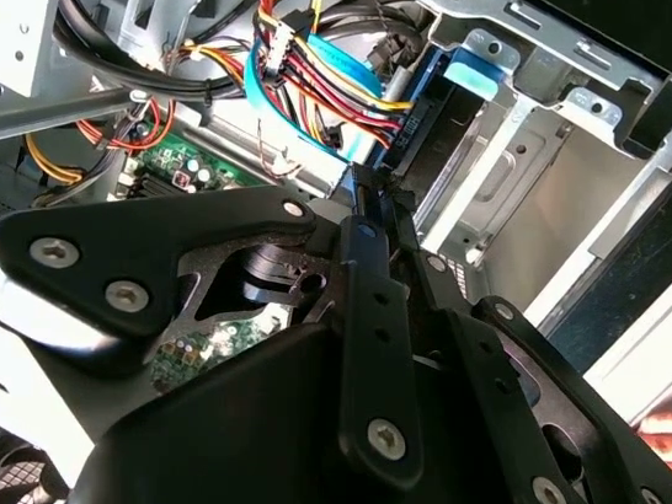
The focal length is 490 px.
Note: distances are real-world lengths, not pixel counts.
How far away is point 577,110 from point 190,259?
0.127 m

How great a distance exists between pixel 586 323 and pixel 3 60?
0.223 metres

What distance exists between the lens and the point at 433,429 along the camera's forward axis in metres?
0.079

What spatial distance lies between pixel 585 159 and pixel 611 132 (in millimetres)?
96

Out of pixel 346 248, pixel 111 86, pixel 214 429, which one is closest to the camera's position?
pixel 214 429

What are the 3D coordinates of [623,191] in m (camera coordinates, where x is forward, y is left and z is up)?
(0.147, -0.089, 0.019)

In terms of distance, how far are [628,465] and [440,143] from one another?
0.361ft

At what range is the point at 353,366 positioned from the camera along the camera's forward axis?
74 mm

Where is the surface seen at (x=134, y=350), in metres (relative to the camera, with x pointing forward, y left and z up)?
(0.069, 0.028, -0.014)

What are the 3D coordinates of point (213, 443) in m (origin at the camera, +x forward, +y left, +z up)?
(0.062, 0.015, -0.024)

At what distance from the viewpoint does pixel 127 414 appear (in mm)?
64

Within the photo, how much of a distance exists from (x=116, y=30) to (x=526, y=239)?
0.953 ft

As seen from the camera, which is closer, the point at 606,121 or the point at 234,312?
the point at 234,312

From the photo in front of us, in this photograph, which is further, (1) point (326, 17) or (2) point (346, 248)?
(1) point (326, 17)

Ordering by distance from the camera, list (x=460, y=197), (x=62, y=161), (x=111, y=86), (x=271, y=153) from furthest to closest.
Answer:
(x=62, y=161)
(x=271, y=153)
(x=111, y=86)
(x=460, y=197)

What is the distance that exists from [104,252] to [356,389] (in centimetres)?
4.4

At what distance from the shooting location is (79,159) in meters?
0.366

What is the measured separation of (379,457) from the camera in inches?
2.43

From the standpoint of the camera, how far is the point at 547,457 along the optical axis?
75 mm

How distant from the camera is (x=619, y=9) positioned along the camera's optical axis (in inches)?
4.77

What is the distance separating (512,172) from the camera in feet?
1.027

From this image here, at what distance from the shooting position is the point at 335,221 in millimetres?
128

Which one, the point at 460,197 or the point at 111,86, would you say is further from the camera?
the point at 111,86
